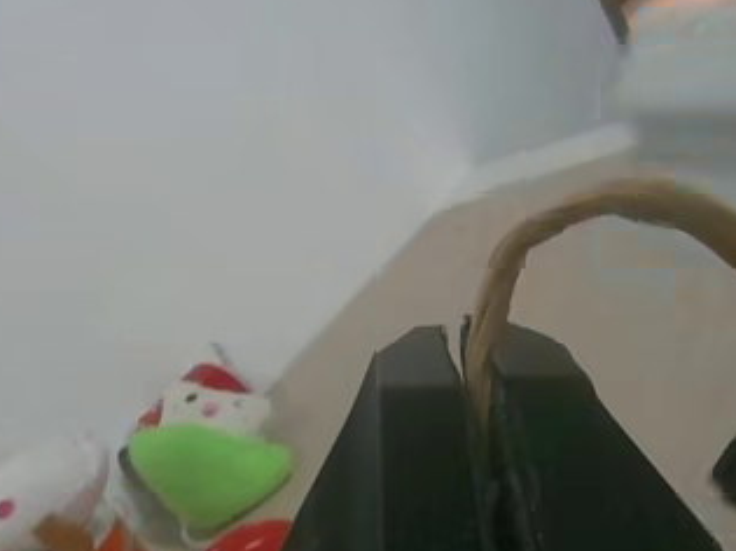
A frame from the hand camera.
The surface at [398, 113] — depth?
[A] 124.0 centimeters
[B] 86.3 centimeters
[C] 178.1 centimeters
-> B
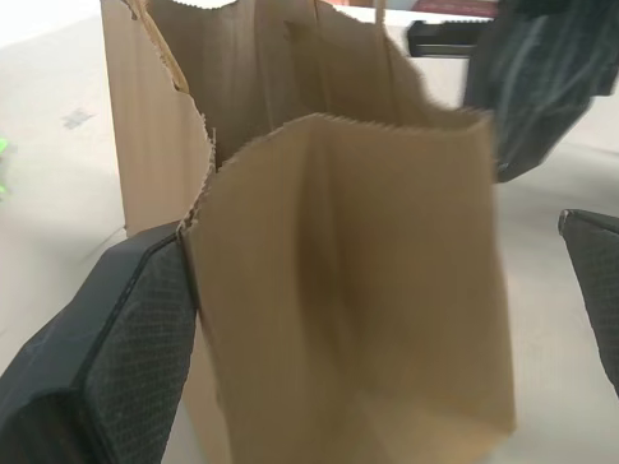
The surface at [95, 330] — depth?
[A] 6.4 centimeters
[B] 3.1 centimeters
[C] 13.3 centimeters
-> A
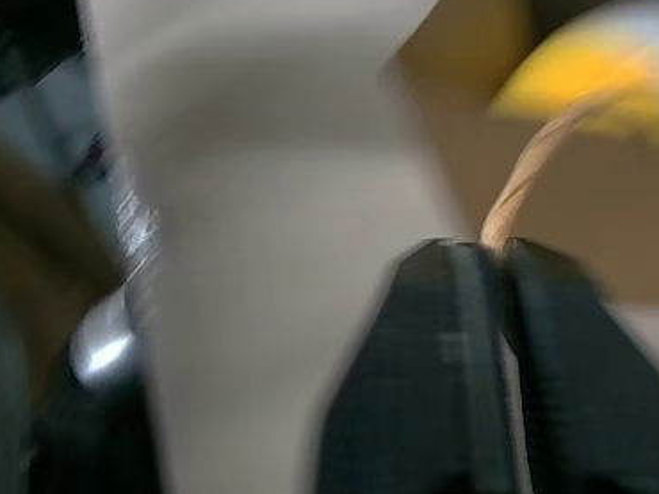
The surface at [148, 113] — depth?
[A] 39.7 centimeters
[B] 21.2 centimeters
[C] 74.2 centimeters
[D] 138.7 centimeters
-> A
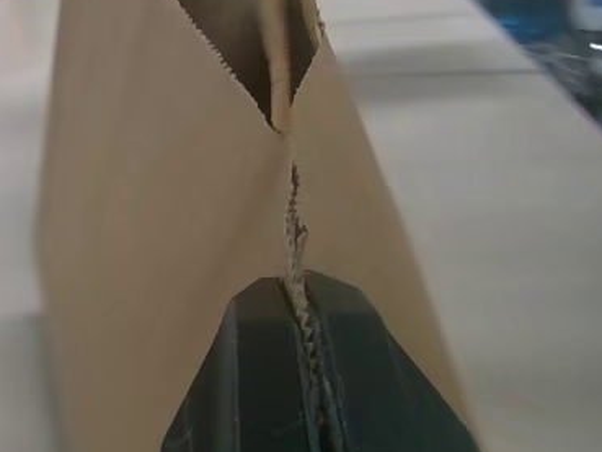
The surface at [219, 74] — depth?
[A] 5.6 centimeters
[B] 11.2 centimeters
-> B
